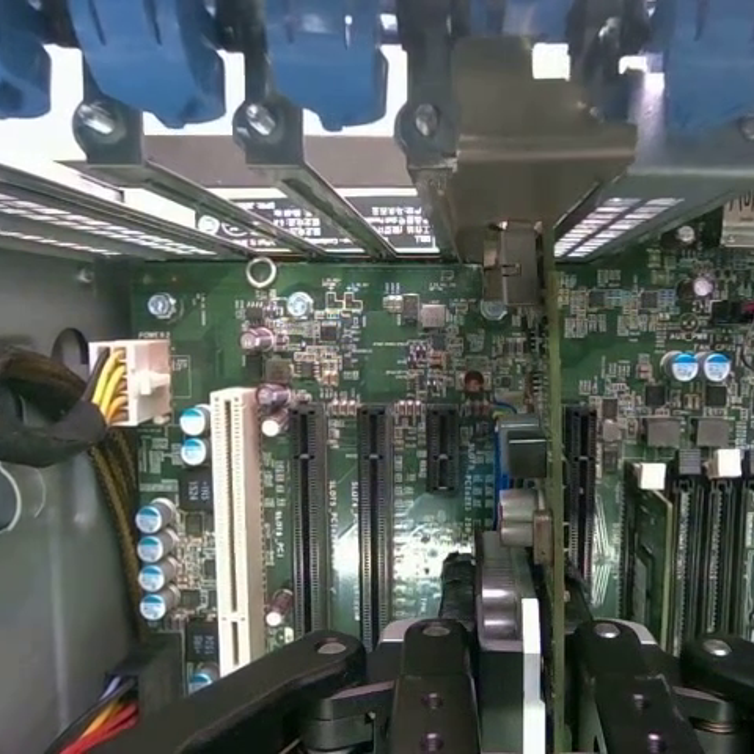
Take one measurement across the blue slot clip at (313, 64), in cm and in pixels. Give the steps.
Physical size ≈ 1.2 cm
Edges: (271, 67), (385, 61)
Size in the image = sqrt((385 - 271)^2 + (67 - 61)^2) = 114 px
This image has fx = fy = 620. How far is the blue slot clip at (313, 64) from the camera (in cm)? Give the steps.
Depth = focal length * physical size / size in the image = 620 * 1.2 / 114 = 6.5 cm
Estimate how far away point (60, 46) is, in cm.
7.2
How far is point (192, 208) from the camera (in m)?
0.109
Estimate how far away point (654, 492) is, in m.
0.169
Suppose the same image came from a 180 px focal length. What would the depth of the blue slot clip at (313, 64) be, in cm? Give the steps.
Depth = focal length * physical size / size in the image = 180 * 1.2 / 114 = 1.9 cm
